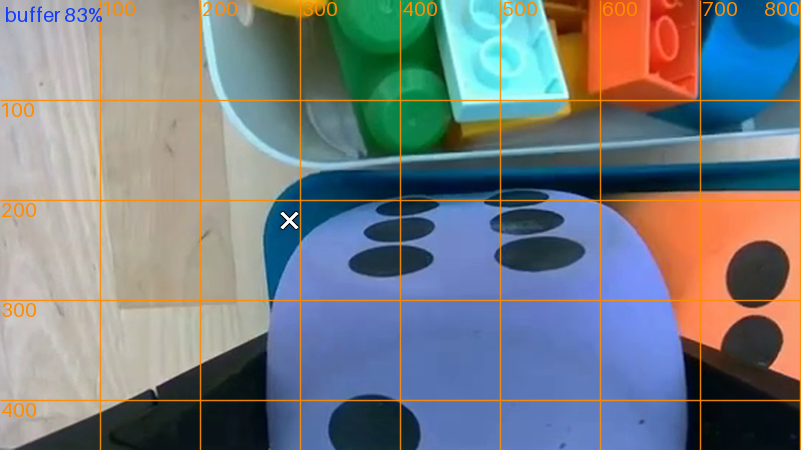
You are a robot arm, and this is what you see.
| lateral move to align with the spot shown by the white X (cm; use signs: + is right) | -4.6 |
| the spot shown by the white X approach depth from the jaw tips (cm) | 3.5 |
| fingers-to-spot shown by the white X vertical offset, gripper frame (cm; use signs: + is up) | +2.1 |
